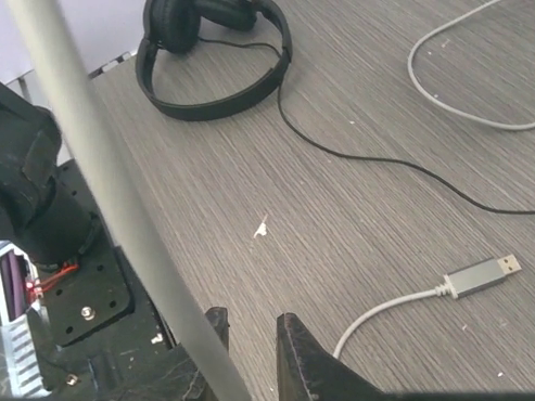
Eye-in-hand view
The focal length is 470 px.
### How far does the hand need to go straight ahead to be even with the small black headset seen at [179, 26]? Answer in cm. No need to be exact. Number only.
43

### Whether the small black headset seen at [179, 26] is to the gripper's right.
no

